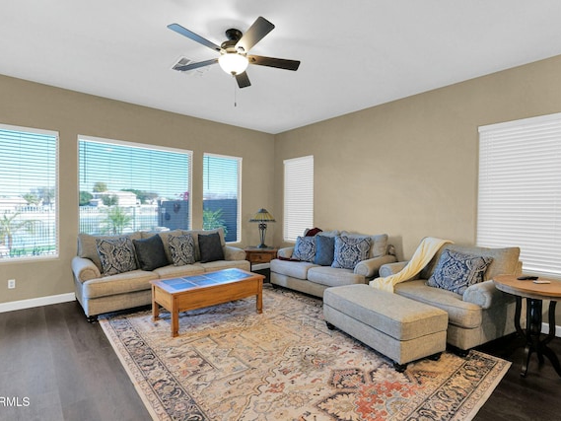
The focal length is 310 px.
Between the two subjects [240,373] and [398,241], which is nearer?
[240,373]

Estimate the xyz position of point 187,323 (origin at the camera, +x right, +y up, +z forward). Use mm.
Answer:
(-1082, -1321, 3540)

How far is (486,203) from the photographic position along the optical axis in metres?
3.79

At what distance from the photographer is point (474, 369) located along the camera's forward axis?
2642mm

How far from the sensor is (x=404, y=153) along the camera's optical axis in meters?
4.56

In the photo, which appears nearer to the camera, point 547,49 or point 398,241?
point 547,49

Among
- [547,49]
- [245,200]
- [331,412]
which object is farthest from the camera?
[245,200]

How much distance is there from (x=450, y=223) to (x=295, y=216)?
9.77 ft

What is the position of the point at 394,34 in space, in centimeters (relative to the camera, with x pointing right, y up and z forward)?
(106, 163, 285)

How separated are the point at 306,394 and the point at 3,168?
449 cm

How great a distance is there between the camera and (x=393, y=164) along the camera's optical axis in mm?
4695

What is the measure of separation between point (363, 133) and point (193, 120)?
2.99 m

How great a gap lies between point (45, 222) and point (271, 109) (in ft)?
12.2

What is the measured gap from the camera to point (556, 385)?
7.87 feet

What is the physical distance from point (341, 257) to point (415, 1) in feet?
10.3

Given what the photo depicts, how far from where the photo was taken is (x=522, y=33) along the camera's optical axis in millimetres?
2845

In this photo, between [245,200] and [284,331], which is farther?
[245,200]

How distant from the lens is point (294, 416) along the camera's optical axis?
6.54 ft

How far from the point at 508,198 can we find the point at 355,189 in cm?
212

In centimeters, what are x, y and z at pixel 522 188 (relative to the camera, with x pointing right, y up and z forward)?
(274, 25, 353)

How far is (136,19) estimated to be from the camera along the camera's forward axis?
2.60 m

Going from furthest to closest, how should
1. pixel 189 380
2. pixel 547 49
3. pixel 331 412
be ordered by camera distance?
pixel 547 49 > pixel 189 380 > pixel 331 412

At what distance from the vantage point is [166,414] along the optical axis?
6.54 ft
